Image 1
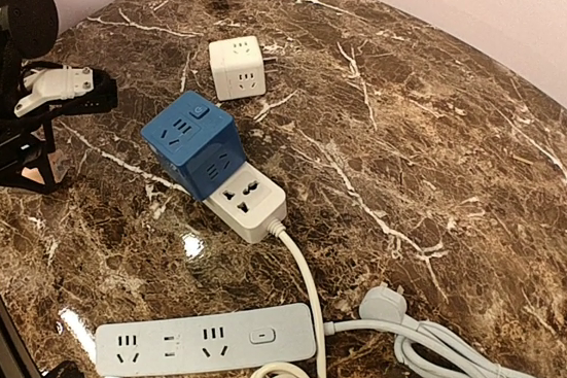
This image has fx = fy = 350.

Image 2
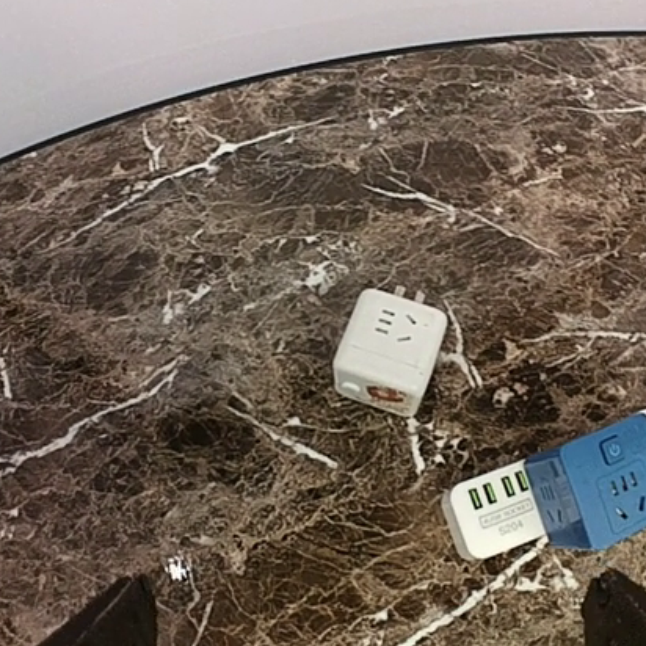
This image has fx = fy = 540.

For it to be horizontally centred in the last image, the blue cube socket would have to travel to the left.
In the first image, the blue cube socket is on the left.
